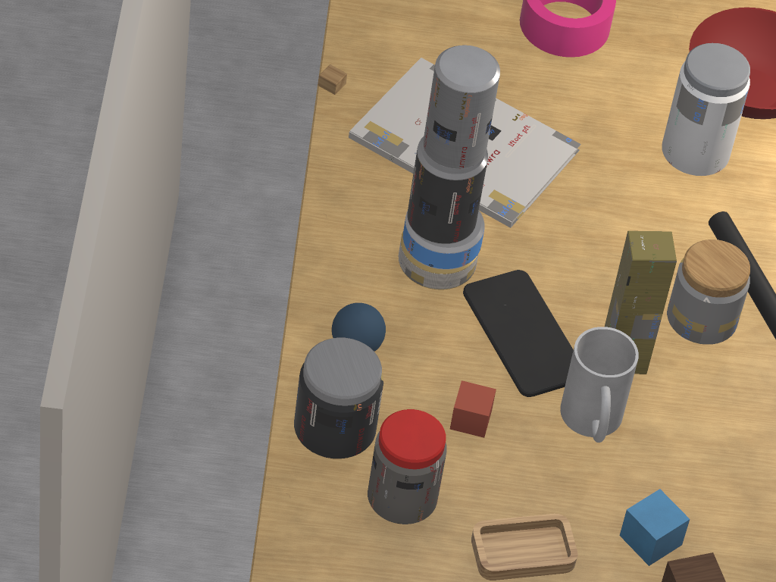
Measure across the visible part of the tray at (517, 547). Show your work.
Actual size ≈ 10.2 cm
Edges: (474, 552), (573, 541)
Apparent size = √((573 − 474)² + (552 − 541)²) = 100 px
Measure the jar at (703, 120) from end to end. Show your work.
Actual size ≈ 15.5 cm
Edges: (690, 174), (723, 44)
Apparent size = √((723 − 690)² + (174 − 44)²) = 134 px
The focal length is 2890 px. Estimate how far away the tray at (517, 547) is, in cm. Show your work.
Depth = focal length × actual size / apparent size = 2890 × 10.2 / 100 = 294.8 cm
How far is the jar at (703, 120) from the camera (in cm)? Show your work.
Depth = focal length × actual size / apparent size = 2890 × 15.5 / 134 = 334.3 cm
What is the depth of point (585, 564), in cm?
288.9
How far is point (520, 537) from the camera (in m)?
2.898
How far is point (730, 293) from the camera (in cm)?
302.3
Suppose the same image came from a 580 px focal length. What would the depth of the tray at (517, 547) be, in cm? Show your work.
Depth = focal length × actual size / apparent size = 580 × 10.2 / 100 = 59.2 cm
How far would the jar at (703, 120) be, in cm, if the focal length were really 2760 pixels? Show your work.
Depth = focal length × actual size / apparent size = 2760 × 15.5 / 134 = 319.3 cm
